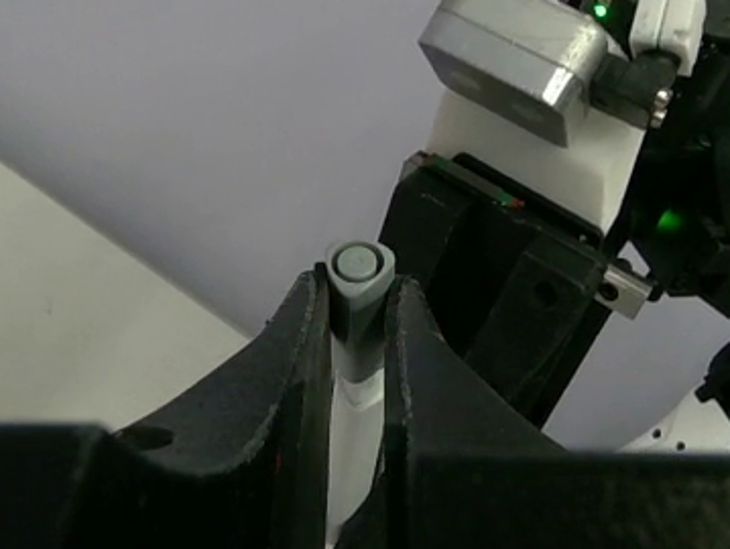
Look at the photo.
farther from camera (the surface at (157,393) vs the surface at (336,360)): surface at (157,393)
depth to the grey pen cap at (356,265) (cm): 14.6
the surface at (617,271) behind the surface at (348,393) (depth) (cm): 5.3
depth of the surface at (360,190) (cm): 80.0
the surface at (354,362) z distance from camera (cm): 15.4
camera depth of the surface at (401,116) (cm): 75.7
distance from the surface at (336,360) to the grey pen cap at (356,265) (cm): 1.8
